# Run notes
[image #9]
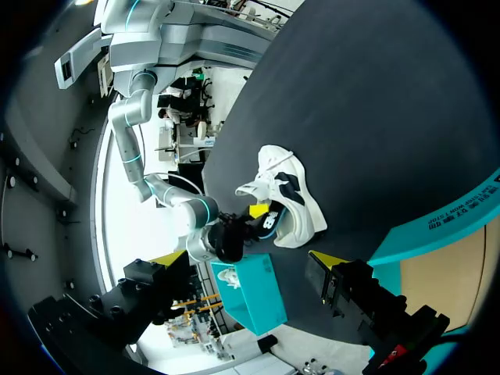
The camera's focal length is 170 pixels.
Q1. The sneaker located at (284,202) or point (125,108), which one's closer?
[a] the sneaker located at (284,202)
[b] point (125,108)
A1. a

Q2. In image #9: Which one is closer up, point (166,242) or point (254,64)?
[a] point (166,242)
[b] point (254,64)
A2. b

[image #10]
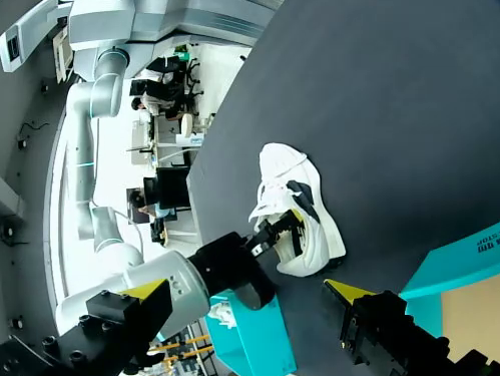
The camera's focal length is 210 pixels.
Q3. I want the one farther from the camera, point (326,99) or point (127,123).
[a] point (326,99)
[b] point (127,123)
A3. b

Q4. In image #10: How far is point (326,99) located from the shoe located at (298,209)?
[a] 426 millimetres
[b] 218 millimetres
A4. b

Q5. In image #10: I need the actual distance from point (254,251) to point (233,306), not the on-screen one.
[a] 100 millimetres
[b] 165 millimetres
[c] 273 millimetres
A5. c

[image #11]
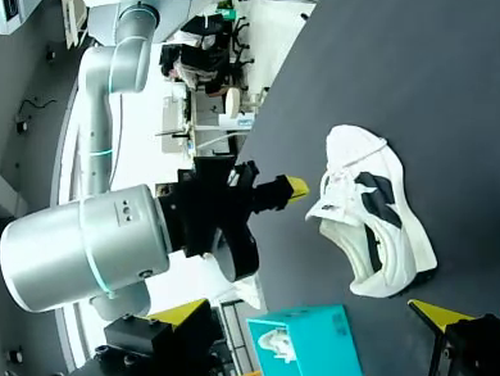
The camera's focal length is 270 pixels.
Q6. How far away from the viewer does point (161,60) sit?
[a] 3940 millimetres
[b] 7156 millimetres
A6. a

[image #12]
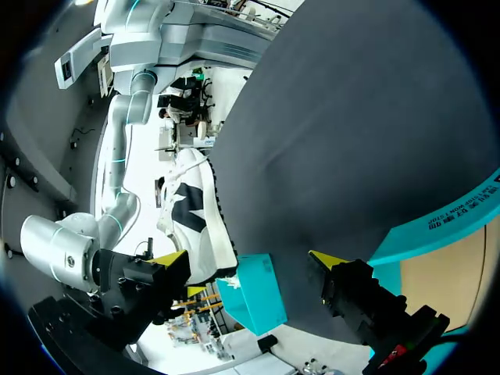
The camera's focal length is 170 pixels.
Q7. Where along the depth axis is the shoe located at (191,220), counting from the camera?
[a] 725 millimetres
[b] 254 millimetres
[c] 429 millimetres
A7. b

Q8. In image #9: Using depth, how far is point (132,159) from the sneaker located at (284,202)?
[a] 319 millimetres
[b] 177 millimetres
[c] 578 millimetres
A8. c

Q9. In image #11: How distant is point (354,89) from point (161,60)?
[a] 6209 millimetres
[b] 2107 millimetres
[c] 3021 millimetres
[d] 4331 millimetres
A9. d

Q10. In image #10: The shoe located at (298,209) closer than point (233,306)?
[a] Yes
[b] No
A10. a

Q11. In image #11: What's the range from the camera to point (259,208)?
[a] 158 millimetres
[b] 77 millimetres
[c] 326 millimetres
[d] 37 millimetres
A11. c

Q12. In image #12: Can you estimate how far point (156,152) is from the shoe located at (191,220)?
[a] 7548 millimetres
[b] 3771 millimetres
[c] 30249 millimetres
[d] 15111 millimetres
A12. b

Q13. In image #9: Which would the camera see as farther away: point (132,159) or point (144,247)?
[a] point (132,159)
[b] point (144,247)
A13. b

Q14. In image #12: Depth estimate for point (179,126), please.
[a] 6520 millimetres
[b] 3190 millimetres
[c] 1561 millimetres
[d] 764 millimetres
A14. b

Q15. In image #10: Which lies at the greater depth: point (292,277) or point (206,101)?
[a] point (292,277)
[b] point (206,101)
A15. b

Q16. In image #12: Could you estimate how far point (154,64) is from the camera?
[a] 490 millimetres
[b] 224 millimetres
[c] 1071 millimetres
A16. a

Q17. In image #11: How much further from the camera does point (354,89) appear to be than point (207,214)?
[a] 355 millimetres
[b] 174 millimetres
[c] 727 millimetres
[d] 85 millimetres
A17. b

